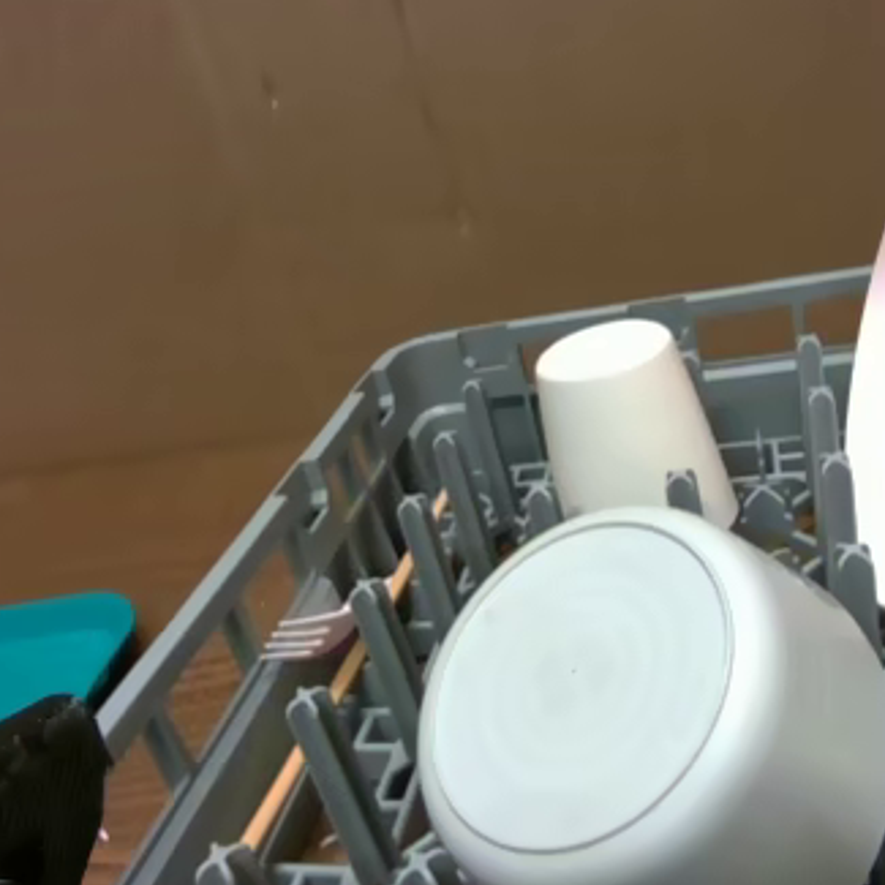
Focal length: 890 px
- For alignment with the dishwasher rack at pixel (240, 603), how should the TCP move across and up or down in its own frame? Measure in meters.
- 0.101 m to the left and 0.122 m down
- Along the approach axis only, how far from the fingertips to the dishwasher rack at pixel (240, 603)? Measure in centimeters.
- 19.1 cm
